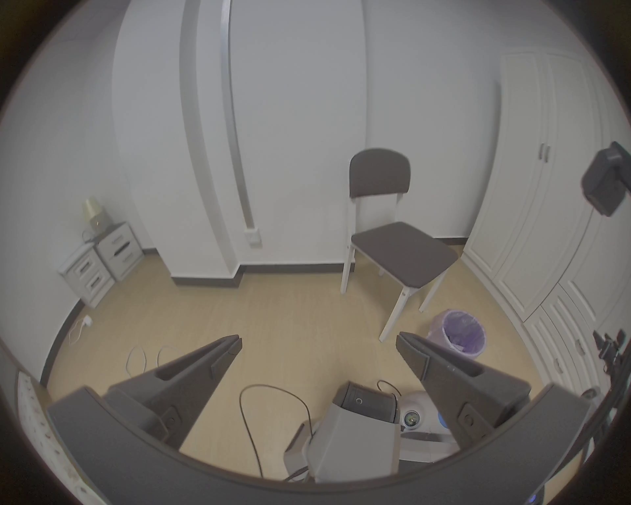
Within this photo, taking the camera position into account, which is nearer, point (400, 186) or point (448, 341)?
point (448, 341)

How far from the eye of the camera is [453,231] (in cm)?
134.4

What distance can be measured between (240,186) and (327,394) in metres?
1.070

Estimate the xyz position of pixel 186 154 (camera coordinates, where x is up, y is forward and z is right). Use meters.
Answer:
(0.449, 0.600, -0.587)

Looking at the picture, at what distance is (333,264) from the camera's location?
1.138 m

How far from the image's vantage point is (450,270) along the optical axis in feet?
3.755

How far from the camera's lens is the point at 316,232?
3.355 feet

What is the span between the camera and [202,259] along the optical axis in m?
0.956

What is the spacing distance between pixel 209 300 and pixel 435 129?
1897mm

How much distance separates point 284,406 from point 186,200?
1.056m

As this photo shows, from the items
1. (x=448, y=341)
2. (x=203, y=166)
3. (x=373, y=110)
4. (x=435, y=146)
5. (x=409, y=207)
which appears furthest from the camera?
(x=409, y=207)

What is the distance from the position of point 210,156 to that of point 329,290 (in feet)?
3.343

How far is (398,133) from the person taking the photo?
89.8 centimetres

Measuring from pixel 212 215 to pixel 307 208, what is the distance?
53.0 centimetres

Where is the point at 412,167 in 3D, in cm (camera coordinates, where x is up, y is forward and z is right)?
(60.1, 102.2, 68.6)

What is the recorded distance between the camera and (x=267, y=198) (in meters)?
0.890

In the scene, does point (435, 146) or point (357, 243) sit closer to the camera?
point (357, 243)

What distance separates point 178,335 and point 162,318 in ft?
0.725

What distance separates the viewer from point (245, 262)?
114.8cm

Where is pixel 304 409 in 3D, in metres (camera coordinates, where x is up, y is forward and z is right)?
(-0.627, 0.527, -0.041)

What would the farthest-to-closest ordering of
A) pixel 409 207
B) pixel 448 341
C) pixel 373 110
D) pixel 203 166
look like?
pixel 409 207 → pixel 373 110 → pixel 203 166 → pixel 448 341

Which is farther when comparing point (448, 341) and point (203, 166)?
point (203, 166)

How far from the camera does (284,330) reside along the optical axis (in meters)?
0.833
